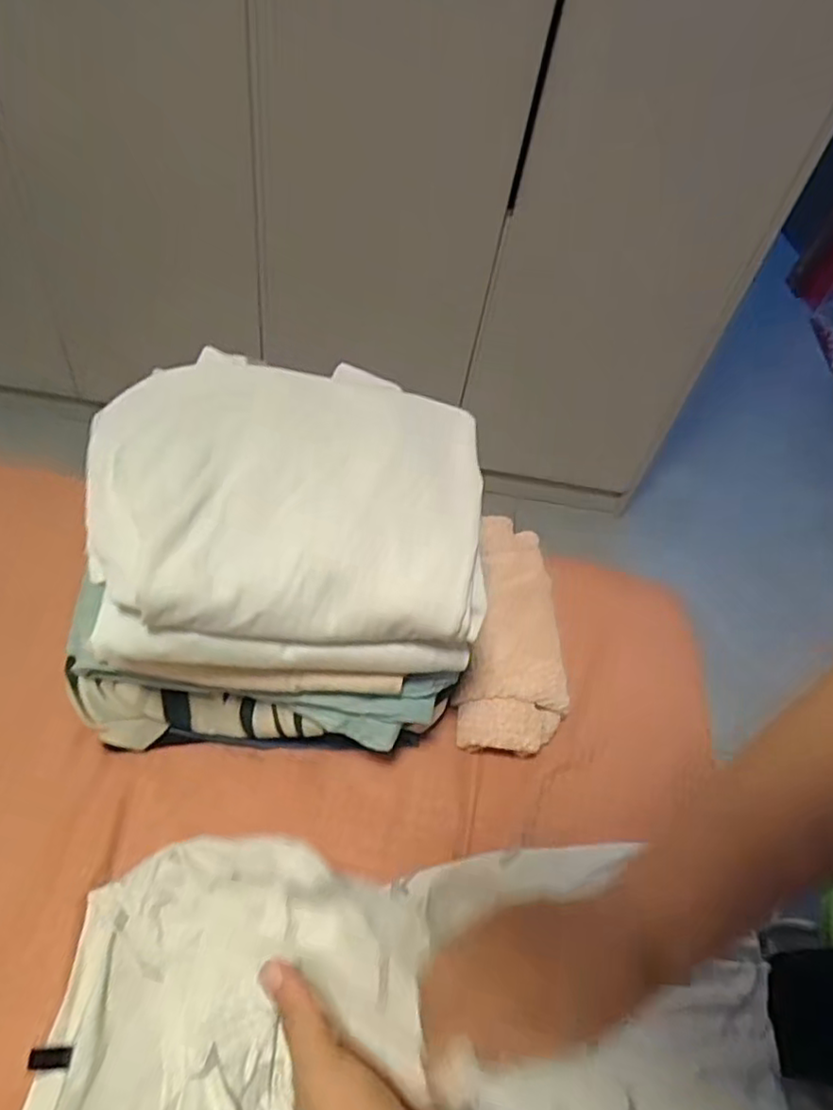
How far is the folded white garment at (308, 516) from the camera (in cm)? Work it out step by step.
Opposite edges: (85, 496), (482, 496)
True span: about 28.9 cm
Span in the image = 482 - 85 = 397 px
Focal length: about 660 px
Distance from the camera = focal length * true span / span in the image = 660 * 28.9 / 397 = 48.0 cm
